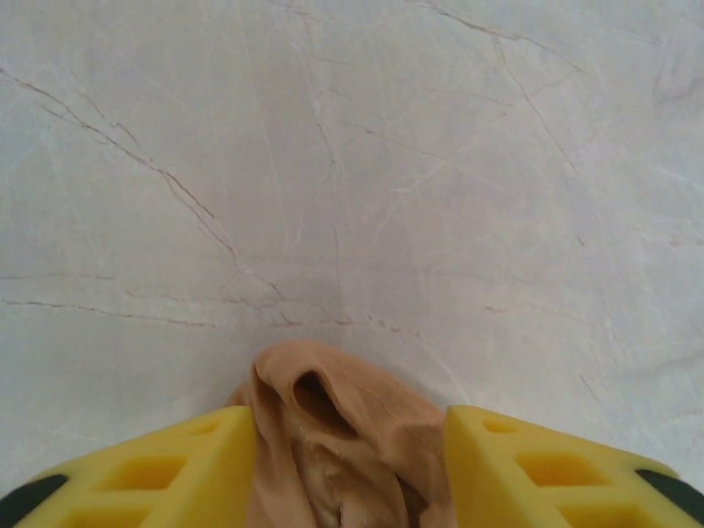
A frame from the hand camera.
The depth of the spot at pixel <123, 403> is 4.4 in.
The depth of the spot at pixel <94, 201> exceeds that of the spot at pixel <590, 477> by 2.2 in.
The distance from the spot at pixel <123, 403> to the spot at pixel <539, 28> is 6.7 in.
The real-world distance between the spot at pixel <305, 173> and the spot at pixel <201, 90> is approximately 1.5 in.
The estimated depth of the spot at pixel <539, 28> from the camera is 5.6 in.
The depth at the spot at pixel <623, 376> is 5.1 in.
The depth of the spot at pixel <201, 90> is 4.9 in.
